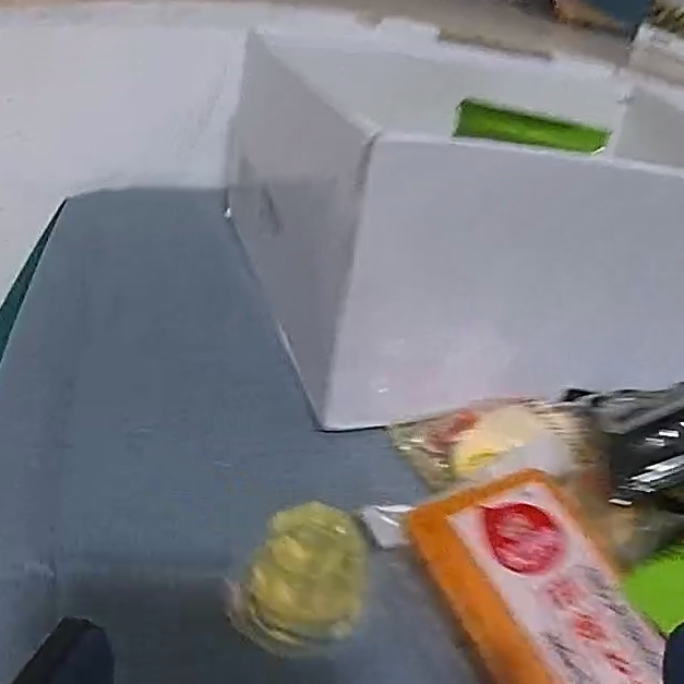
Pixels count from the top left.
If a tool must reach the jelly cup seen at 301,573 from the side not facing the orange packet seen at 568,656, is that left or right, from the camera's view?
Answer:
Left
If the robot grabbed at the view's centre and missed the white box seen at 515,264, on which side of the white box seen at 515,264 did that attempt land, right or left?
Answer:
Left
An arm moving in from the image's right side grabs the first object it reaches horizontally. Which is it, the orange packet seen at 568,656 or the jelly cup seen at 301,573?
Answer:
The orange packet
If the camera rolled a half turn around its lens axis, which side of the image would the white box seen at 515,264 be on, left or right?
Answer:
Left
